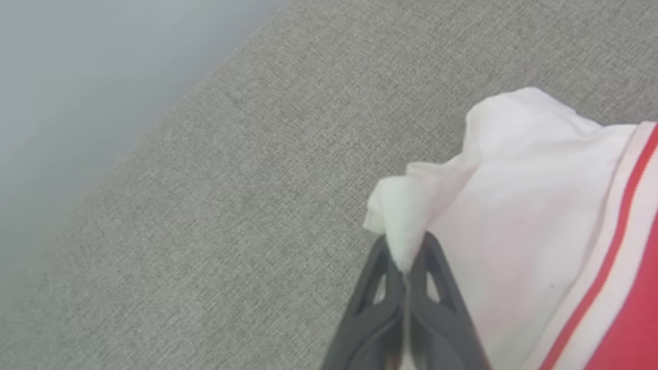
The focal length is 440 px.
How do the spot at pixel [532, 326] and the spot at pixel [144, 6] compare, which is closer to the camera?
The spot at pixel [532, 326]
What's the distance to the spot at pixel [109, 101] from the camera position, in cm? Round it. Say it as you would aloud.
Thirty-nine centimetres
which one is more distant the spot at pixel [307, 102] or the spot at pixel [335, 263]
The spot at pixel [307, 102]
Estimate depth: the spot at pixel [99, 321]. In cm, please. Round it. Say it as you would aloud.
Twenty-one centimetres
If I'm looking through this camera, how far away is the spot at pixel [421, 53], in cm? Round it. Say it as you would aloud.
Twenty-one centimetres
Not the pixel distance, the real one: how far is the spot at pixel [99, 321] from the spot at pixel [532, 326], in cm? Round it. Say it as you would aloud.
Nineteen centimetres
